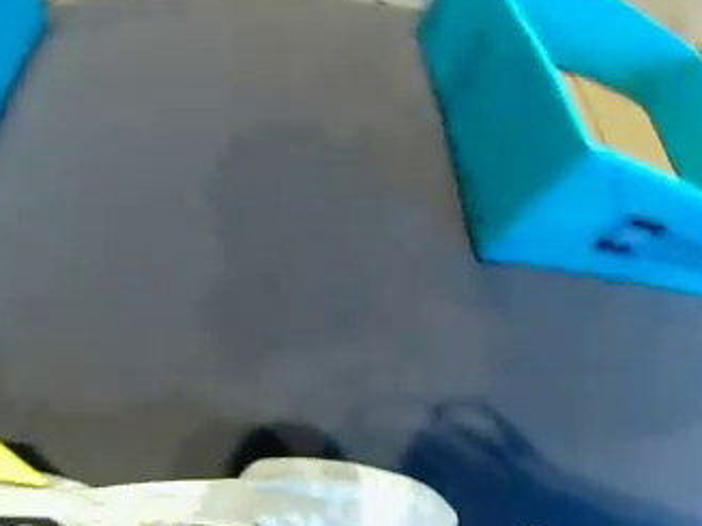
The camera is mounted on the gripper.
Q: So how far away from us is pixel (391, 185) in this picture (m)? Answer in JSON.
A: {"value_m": 0.348}
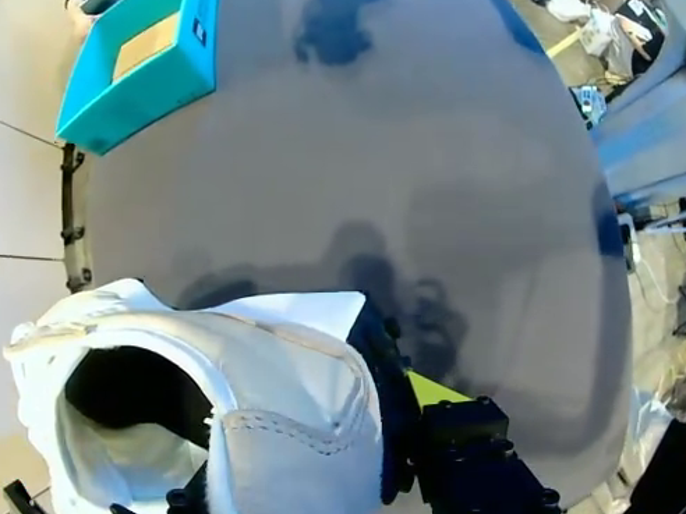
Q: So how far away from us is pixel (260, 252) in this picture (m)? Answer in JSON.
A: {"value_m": 0.397}
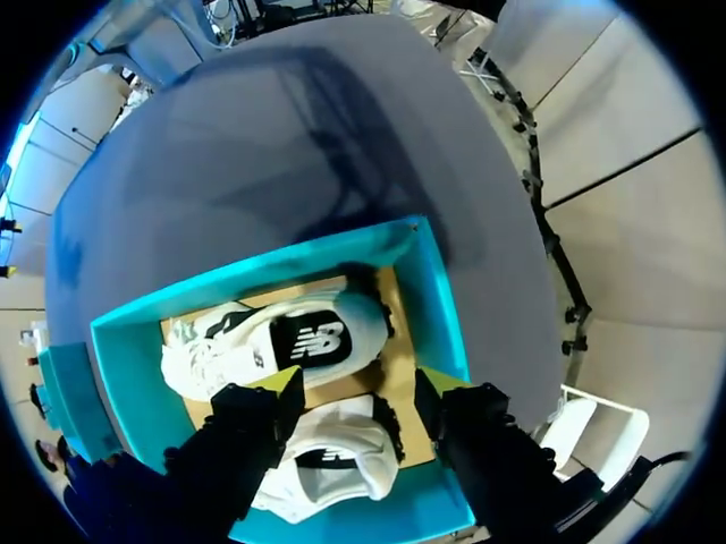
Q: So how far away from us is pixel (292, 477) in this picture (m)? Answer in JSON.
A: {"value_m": 0.152}
